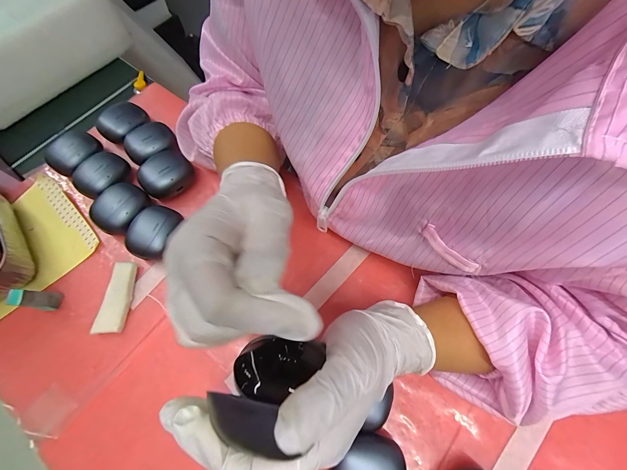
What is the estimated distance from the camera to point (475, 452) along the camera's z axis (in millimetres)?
230

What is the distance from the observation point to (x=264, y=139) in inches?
11.26

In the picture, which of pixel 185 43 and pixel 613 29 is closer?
pixel 613 29

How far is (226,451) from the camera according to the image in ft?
0.445

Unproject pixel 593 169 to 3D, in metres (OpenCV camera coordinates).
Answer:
(0.126, -0.029, 0.127)

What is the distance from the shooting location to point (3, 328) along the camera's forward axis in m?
0.276

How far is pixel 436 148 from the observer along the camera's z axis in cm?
15.0

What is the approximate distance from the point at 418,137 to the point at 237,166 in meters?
0.135

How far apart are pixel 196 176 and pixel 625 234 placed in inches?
13.78

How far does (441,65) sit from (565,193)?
101mm

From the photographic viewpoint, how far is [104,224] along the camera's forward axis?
29.9 centimetres

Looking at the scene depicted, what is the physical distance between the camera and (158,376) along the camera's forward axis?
25.6 centimetres

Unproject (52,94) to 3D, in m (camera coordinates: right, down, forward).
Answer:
(-0.375, -0.202, 0.406)

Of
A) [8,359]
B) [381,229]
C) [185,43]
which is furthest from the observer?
[185,43]

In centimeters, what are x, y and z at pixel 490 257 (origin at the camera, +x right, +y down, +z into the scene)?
(10.8, 1.4, 17.2)

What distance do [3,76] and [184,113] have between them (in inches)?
13.32

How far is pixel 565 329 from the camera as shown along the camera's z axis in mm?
184

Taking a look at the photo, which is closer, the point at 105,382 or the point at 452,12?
the point at 452,12

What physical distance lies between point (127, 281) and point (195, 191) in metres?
0.120

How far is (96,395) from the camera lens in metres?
0.250

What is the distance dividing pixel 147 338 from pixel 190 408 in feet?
0.517

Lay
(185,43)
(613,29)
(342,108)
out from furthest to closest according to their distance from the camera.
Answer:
(185,43), (342,108), (613,29)

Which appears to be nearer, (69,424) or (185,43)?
(69,424)
